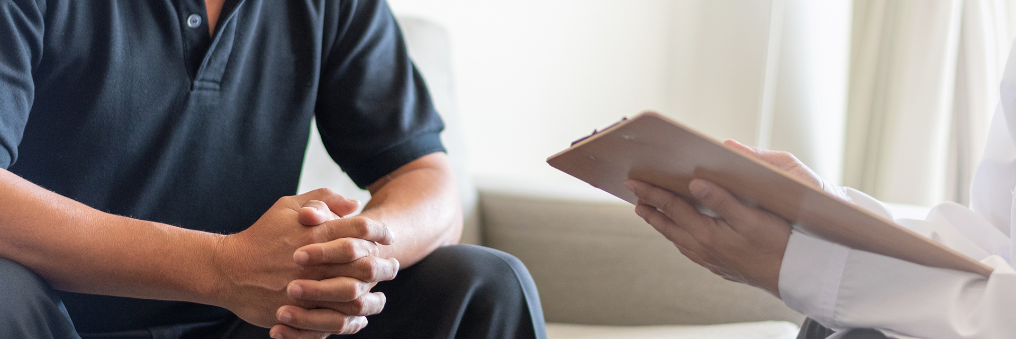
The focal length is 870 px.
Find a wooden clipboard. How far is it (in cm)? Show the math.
Pixel: (745, 179)
Opposite edges: (574, 143), (989, 268)
Size in the image = √((989 - 574)² + (268 - 143)²) = 433 px
True size ≈ 30.0 cm
Distance = focal length × true size / size in the image = 870 × 30.0 / 433 = 60.3 cm
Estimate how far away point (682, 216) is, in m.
0.71
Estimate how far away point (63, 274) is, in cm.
67.9
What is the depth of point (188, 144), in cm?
83.4
